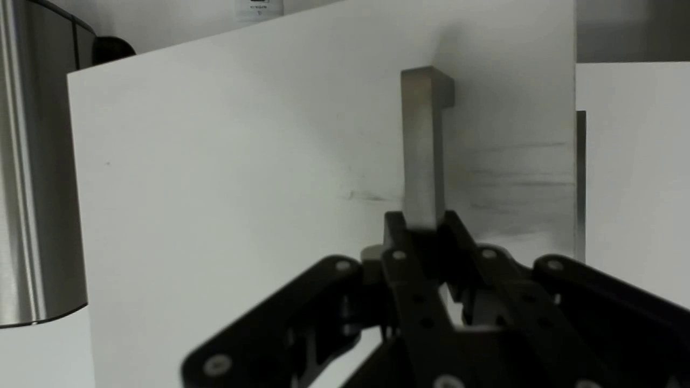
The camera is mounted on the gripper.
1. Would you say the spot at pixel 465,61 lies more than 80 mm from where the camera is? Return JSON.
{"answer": true}
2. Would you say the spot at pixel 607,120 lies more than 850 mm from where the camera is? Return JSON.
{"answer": false}
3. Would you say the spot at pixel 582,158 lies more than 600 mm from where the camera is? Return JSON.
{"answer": false}
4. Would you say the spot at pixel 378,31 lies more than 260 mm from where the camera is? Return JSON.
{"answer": false}
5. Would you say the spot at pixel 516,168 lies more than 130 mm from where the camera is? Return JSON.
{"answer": true}
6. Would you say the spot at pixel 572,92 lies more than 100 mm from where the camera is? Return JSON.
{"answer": true}
